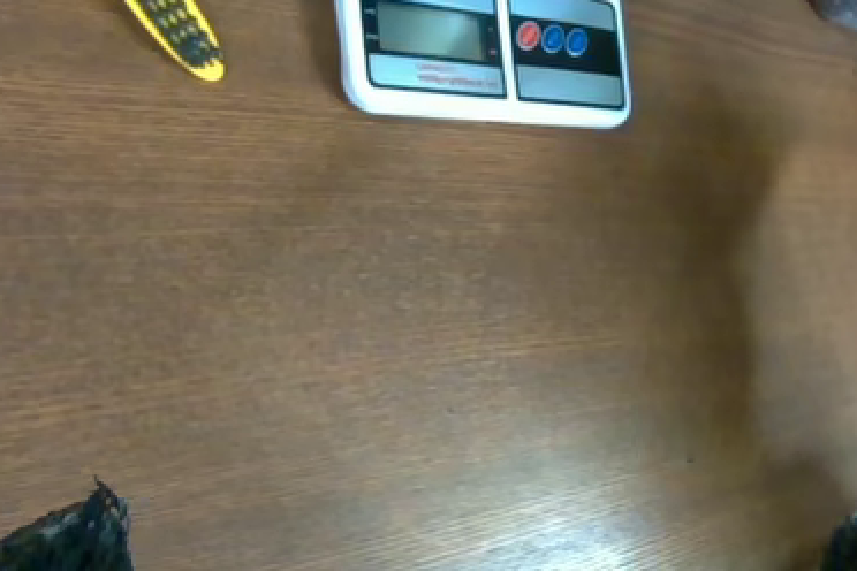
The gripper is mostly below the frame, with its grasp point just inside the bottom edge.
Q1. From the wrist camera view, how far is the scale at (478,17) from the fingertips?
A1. 28.0 cm

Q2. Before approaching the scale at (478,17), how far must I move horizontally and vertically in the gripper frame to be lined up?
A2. left by 0.4 cm, up by 3.4 cm

